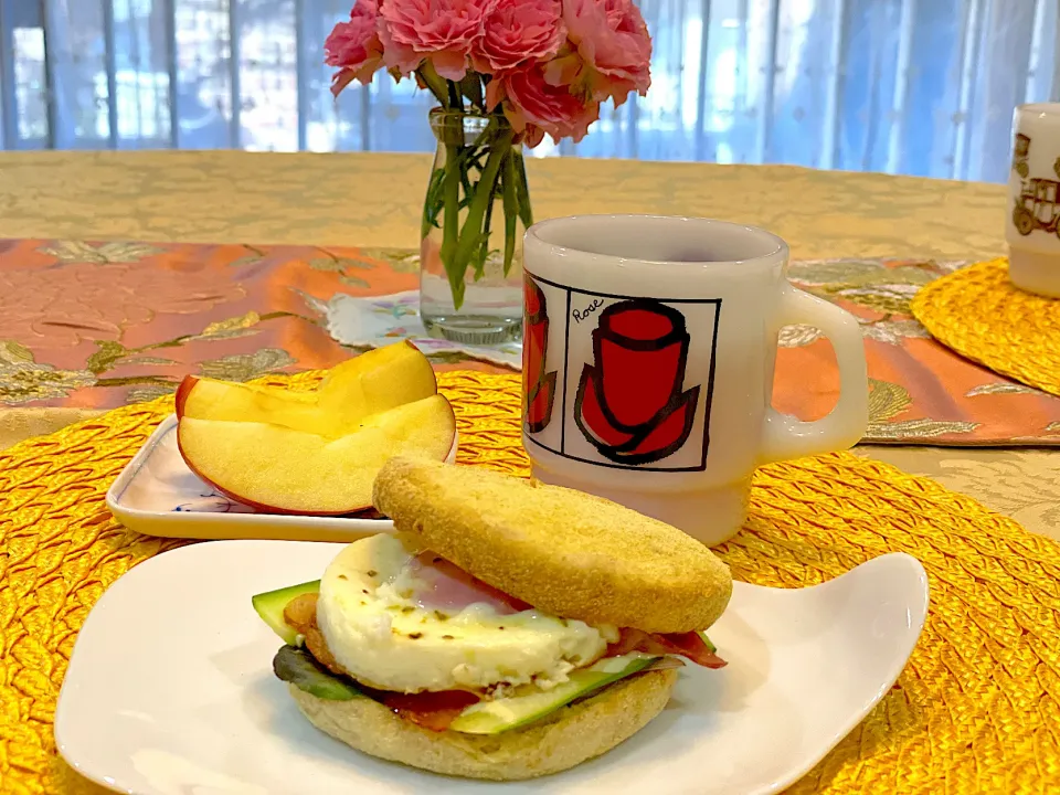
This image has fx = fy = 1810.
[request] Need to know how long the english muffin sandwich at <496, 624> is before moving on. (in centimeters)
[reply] 10.9 centimeters
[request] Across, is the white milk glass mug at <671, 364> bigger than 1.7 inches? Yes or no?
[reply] yes
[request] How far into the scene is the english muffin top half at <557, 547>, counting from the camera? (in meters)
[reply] 0.431 meters
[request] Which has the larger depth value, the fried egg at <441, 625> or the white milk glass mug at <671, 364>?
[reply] the white milk glass mug
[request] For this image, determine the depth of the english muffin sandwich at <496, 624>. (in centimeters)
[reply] 43.8 centimeters
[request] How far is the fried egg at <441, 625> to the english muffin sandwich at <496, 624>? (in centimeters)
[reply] 1.3 centimeters
